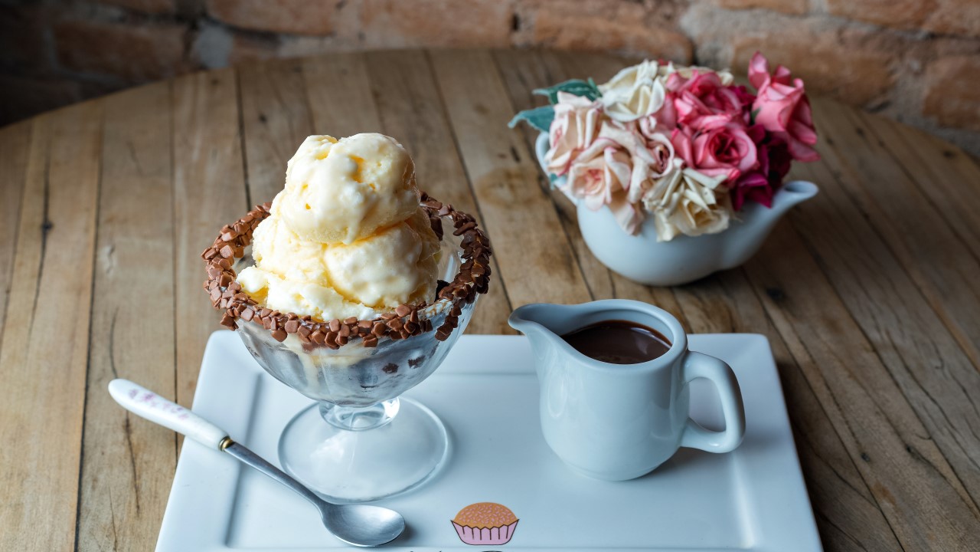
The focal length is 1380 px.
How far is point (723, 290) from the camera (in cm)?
71.1
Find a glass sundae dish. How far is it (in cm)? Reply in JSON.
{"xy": [352, 308], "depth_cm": 52.8}
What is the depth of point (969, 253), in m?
0.742
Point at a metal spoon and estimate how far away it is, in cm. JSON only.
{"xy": [217, 438], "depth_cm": 57.7}
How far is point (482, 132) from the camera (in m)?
0.836
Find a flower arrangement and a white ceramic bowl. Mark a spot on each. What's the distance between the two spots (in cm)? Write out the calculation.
Flower arrangement: pixel (675, 143), depth ≈ 66.4 cm
White ceramic bowl: pixel (680, 248), depth ≈ 68.0 cm
Gap across the image ≈ 5.0 cm
Depth gap = 68.0 - 66.4 = 1.6 cm
Straight-line distance = √(gap across the image² + depth gap²) = √(5.0² + 1.6²) = 5.2 cm
